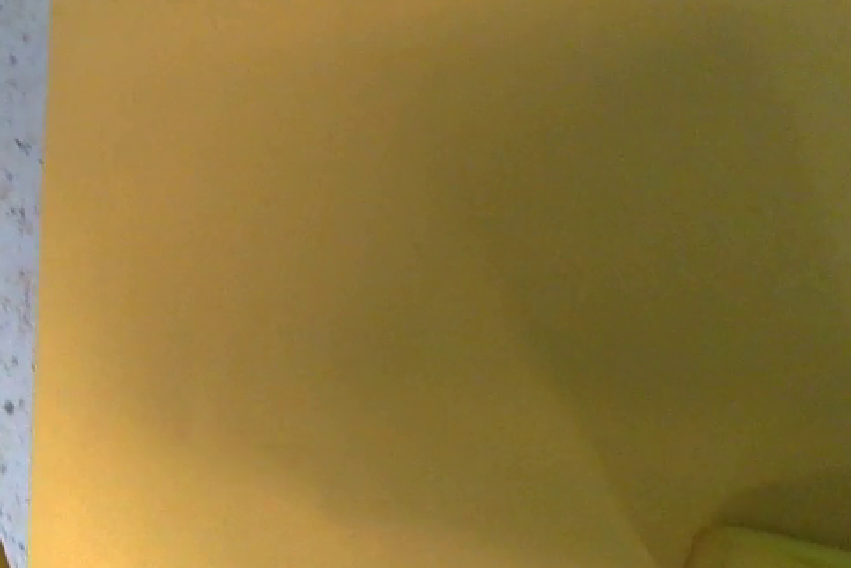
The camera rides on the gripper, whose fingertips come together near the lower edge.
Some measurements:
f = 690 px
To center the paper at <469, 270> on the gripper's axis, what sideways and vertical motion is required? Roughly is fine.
right 2 centimeters; up 3 centimeters

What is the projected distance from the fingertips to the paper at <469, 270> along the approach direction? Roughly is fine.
3 centimeters

